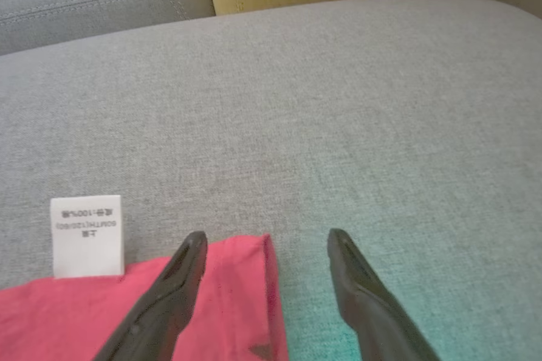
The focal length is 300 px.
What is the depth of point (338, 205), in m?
0.137
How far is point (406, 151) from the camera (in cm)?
15.1
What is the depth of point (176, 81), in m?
0.183
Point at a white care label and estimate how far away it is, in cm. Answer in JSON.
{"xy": [87, 237], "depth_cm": 11.5}
